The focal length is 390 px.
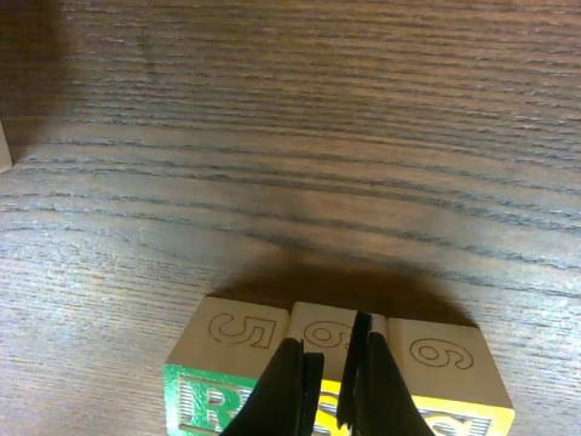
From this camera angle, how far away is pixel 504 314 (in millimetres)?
119

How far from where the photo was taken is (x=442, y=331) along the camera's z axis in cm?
11.9

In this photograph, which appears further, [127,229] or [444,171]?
[127,229]

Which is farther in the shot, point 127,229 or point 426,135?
point 127,229

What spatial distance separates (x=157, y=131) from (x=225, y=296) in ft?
0.19

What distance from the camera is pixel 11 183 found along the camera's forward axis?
0.13 m

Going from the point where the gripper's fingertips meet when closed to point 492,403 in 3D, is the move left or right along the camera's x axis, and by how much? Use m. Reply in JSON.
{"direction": "right", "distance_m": 0.047}

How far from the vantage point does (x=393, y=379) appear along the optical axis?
7.1cm

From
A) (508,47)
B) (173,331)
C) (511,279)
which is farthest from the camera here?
(173,331)

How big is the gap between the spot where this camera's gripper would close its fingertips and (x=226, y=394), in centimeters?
2.6

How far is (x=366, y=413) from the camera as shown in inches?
2.51

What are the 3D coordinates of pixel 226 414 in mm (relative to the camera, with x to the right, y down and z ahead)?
(-17, 54, 108)

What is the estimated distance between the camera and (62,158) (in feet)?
0.40

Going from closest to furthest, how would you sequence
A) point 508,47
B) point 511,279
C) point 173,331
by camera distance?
1. point 508,47
2. point 511,279
3. point 173,331

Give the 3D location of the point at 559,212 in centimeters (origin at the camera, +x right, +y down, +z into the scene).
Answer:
(7.4, -0.2, 10.4)

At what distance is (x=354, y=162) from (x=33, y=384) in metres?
0.16

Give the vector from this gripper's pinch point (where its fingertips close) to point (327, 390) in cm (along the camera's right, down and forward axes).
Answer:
(0.6, 1.0, 0.6)

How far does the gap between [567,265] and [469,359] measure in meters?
0.04

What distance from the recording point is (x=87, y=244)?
13.3cm

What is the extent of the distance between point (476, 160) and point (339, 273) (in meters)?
0.05

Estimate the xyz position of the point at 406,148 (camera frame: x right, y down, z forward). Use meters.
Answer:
(0.031, -0.019, 0.104)

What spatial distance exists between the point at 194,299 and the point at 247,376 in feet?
0.14

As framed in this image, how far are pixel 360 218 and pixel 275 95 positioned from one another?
1.65 inches

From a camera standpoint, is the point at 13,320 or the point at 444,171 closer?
the point at 444,171

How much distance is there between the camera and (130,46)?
0.10 m

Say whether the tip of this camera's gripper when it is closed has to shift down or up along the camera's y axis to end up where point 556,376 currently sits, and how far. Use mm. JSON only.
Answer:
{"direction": "down", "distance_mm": 18}

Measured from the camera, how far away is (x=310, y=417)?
0.09m
